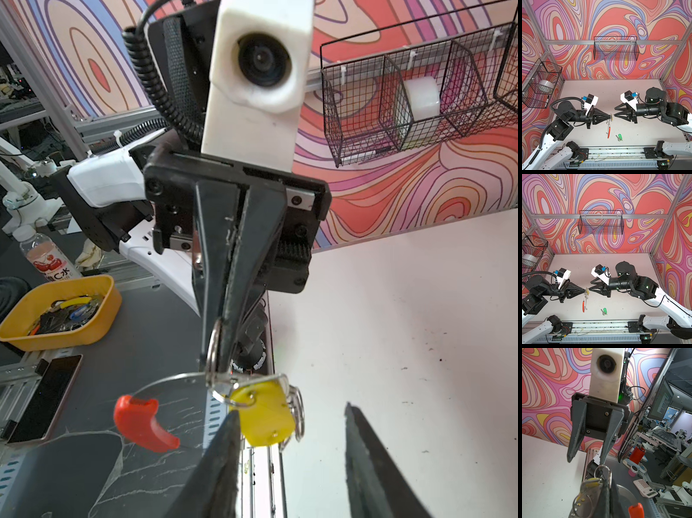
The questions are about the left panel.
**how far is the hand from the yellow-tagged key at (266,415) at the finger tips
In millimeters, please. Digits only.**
28

